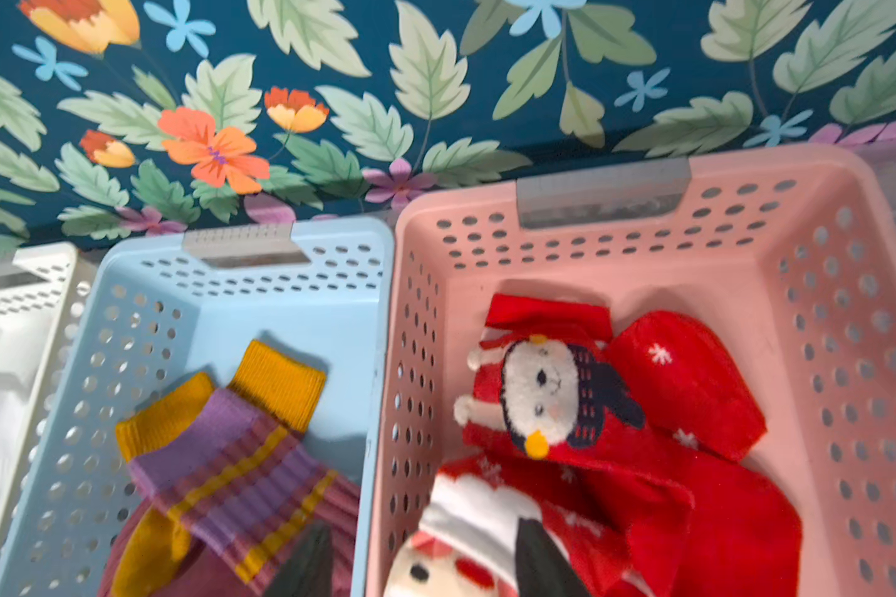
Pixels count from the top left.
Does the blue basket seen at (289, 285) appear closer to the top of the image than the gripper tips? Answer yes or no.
Yes
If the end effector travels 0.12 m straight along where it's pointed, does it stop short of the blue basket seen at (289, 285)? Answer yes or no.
Yes
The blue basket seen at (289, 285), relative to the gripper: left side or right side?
Left
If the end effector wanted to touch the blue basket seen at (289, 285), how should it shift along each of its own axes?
0.089 m to the left; 0.037 m down; 0.213 m forward
